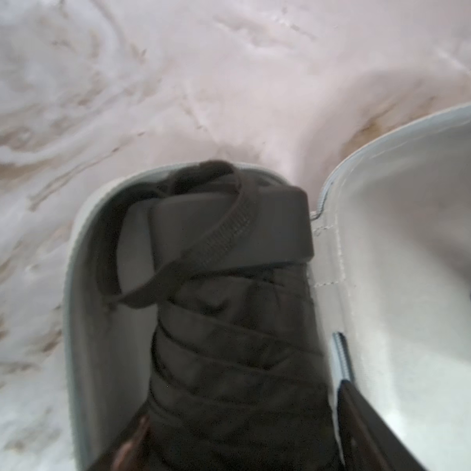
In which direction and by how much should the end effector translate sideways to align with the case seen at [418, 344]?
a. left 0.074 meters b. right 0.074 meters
b. right 0.074 meters
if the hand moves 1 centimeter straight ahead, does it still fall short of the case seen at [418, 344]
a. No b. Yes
b. Yes
